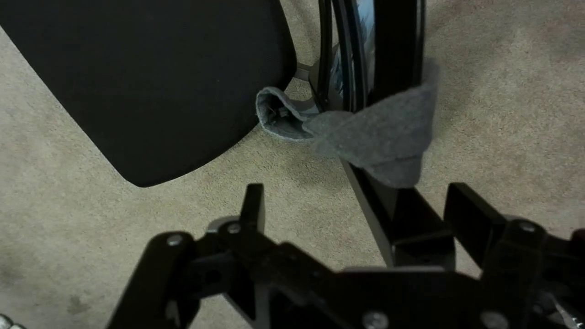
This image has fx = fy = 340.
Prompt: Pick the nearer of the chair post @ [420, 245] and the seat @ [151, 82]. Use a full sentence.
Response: Measured from the camera, the closer of the chair post @ [420, 245] and the seat @ [151, 82] is the chair post.

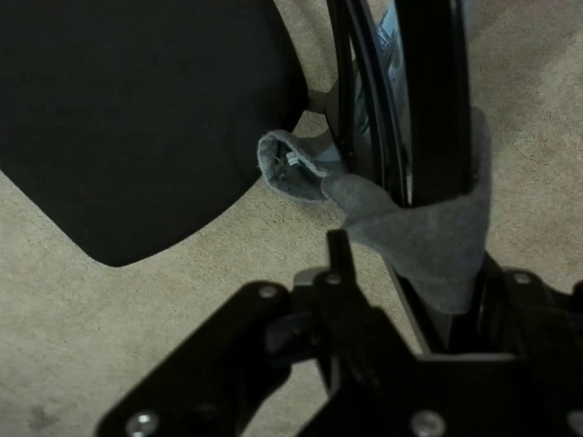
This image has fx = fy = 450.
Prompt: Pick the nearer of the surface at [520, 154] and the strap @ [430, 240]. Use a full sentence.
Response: Measured from the camera, the closer of the surface at [520, 154] and the strap @ [430, 240] is the strap @ [430, 240].

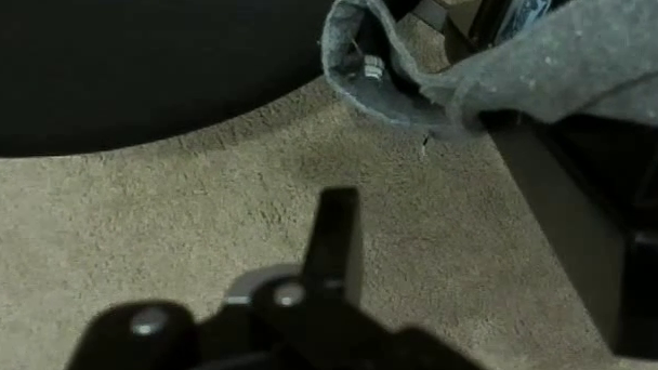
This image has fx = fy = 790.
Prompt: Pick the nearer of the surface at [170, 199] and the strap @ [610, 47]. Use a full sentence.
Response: Measured from the camera, the closer of the surface at [170, 199] and the strap @ [610, 47] is the strap @ [610, 47].

